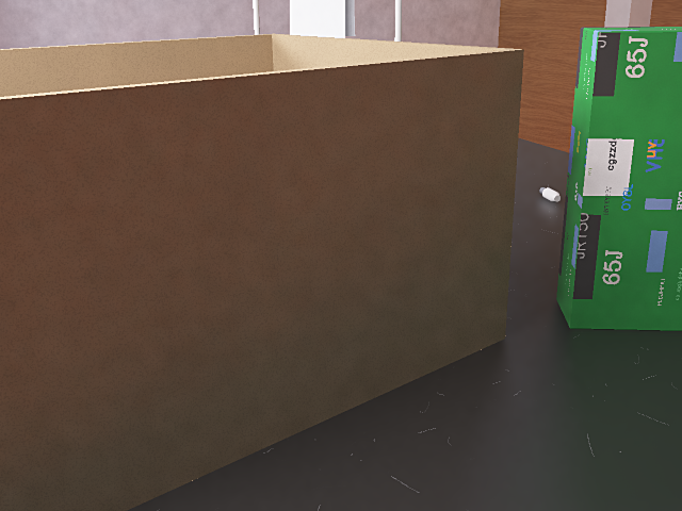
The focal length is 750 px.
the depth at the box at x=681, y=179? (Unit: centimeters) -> 55.9 centimetres.
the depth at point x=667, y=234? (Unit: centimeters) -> 57.4 centimetres.
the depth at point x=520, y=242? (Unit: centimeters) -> 81.3 centimetres.
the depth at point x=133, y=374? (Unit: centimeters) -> 38.4 centimetres.
